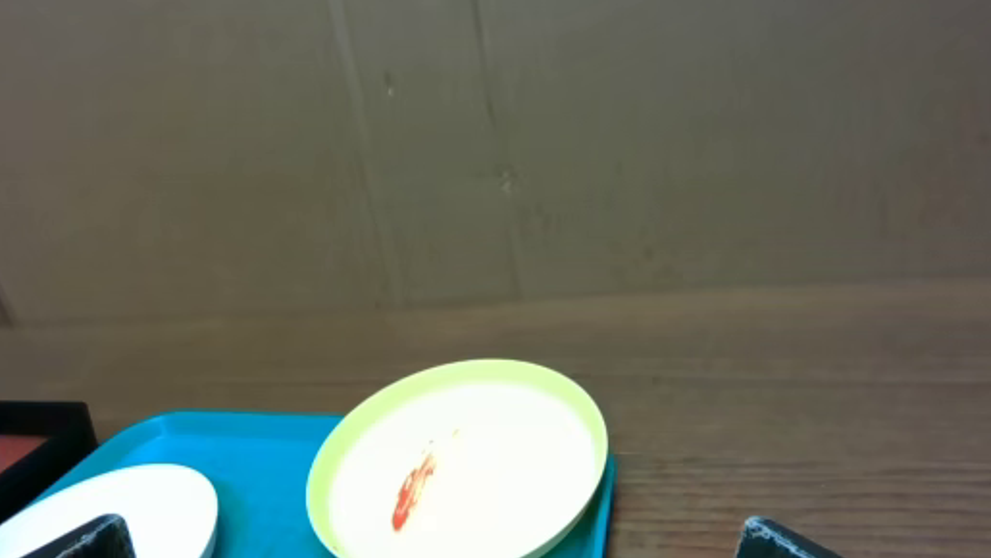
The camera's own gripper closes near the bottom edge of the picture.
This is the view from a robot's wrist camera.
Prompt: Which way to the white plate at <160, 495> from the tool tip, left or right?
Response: Left

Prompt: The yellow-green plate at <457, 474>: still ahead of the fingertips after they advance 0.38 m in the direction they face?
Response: Nope

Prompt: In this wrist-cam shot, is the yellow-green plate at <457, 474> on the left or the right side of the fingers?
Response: Right

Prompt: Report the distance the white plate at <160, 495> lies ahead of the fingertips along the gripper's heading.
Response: 27.3 cm

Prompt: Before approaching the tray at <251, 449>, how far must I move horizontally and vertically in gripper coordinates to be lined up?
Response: Left by 14.4 cm / down by 22.5 cm

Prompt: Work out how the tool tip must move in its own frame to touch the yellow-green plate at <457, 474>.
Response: Right by 1.5 cm / down by 18.1 cm / forward by 24.7 cm

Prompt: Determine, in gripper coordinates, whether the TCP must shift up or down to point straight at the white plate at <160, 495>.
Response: Down

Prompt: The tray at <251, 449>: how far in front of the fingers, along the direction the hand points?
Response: 33.2 cm

